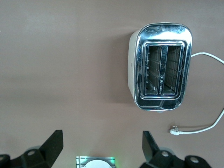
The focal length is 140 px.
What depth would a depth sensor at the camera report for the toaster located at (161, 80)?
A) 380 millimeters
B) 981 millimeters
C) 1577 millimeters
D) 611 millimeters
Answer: A)
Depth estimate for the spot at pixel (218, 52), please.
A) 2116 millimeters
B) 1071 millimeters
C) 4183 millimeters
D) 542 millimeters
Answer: D)
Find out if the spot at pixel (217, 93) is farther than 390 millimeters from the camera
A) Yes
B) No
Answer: A)
